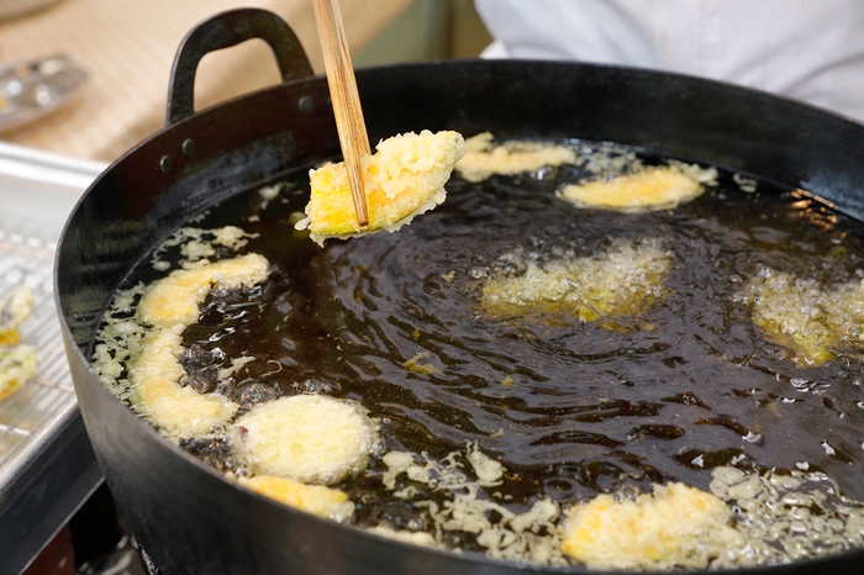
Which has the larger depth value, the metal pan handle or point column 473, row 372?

the metal pan handle

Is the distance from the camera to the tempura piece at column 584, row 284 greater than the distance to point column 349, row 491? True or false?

true

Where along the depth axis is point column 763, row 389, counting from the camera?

591 mm

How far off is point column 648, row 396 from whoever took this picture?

585 mm

